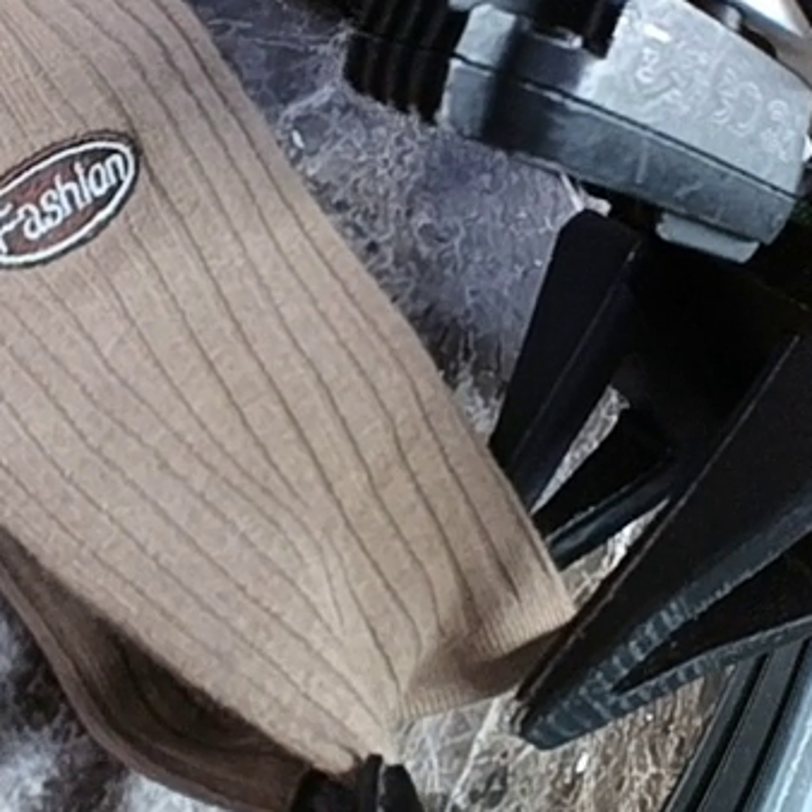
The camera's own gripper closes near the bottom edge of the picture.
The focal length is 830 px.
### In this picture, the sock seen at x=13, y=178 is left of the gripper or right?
left

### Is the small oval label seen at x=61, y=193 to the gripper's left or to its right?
left

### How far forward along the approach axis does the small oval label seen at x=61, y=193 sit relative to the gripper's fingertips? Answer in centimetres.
4.2 centimetres

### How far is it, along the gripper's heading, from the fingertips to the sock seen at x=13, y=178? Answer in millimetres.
39 millimetres

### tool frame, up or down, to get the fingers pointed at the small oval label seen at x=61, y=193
up

